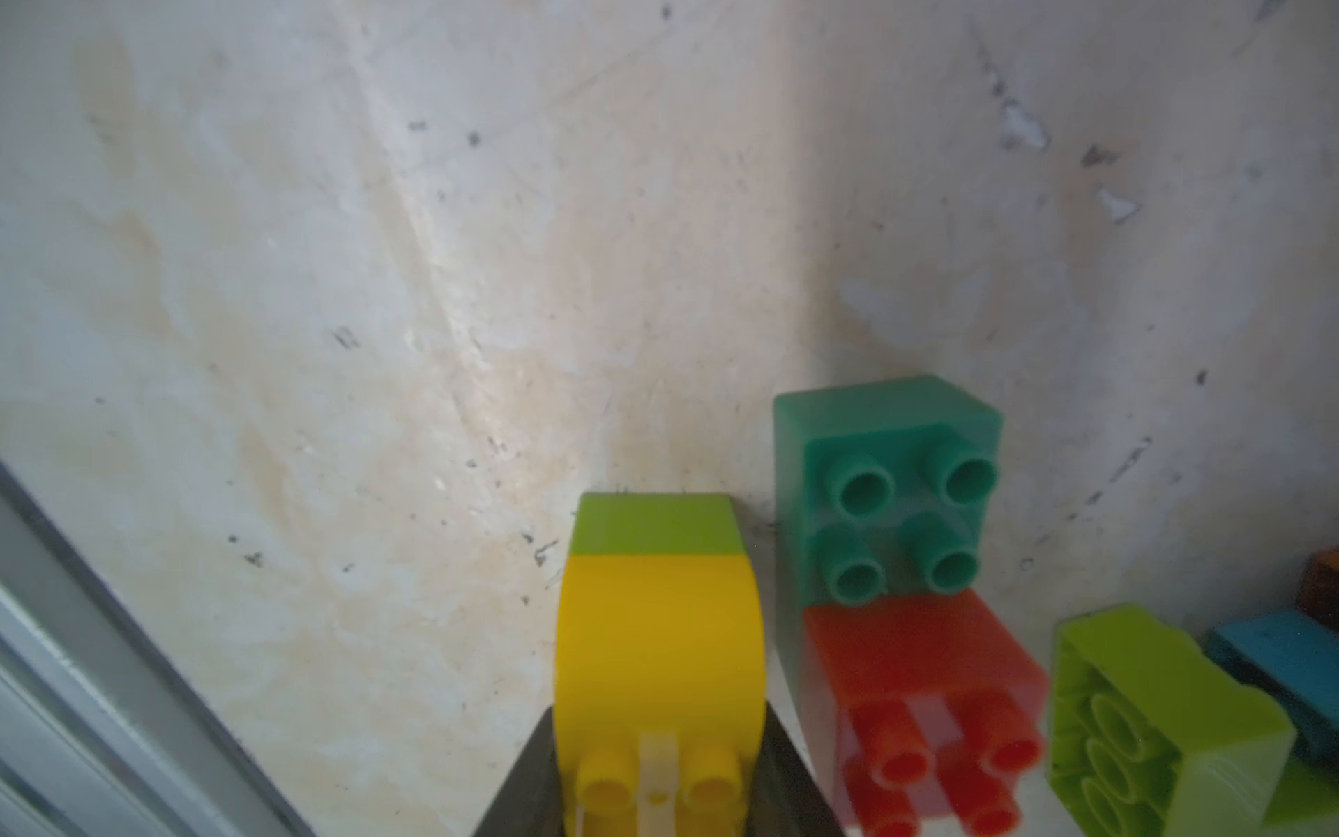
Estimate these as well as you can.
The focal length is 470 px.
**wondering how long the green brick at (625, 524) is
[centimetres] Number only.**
2.9

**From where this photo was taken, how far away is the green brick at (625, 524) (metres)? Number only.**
0.084

